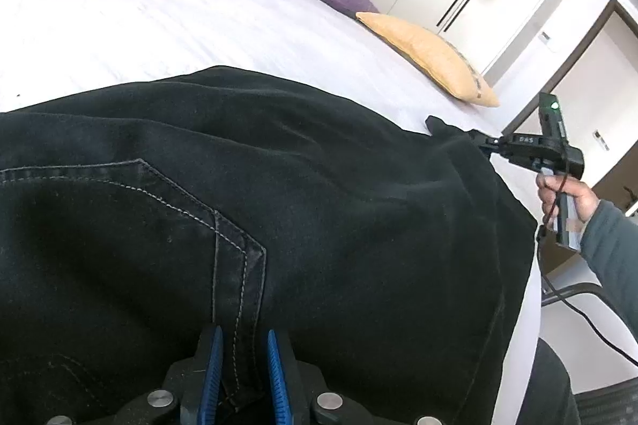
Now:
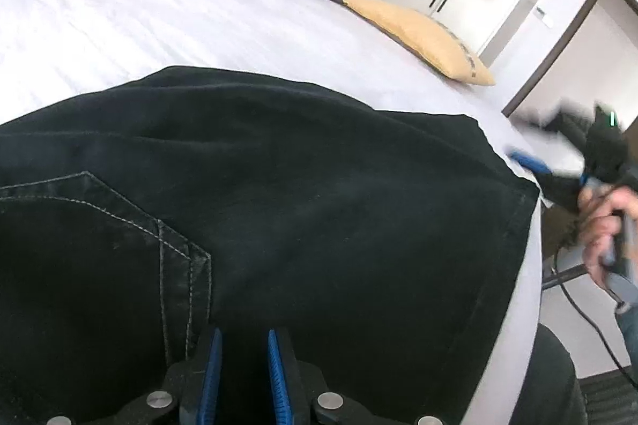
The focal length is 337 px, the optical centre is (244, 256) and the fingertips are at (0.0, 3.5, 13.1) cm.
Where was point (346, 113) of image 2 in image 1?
[379, 128]
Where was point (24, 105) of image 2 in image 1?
[63, 88]
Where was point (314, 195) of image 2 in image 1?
[364, 196]
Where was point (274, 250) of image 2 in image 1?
[328, 247]
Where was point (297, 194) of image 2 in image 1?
[348, 194]
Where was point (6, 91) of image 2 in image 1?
[40, 71]
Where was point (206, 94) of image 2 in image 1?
[255, 98]
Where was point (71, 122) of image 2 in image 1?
[119, 109]
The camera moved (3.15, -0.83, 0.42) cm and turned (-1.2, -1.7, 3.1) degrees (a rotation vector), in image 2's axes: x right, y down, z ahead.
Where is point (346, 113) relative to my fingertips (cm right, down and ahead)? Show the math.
Same point in image 1: (379, 128)
Lens distortion: too large to triangulate
Estimated depth ≈ 22.2 cm
Right of the camera ≈ 7.4 cm
Down from the camera ≈ -10.4 cm
Offset = (right, down, depth) − fingertips = (7.4, -10.4, 22.2) − (0.0, 3.5, 13.1) = (7.4, -13.9, 9.1) cm
Would the fingertips close on that exact spot? no
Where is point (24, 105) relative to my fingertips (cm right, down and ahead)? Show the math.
Same point in image 1: (63, 88)
Lens distortion: too large to triangulate
Estimated depth ≈ 19.4 cm
Right of the camera ≈ -16.5 cm
Down from the camera ≈ -11.3 cm
Offset = (right, down, depth) − fingertips = (-16.5, -11.3, 19.4) − (0.0, 3.5, 13.1) = (-16.5, -14.8, 6.3) cm
Would the fingertips close on that exact spot? no
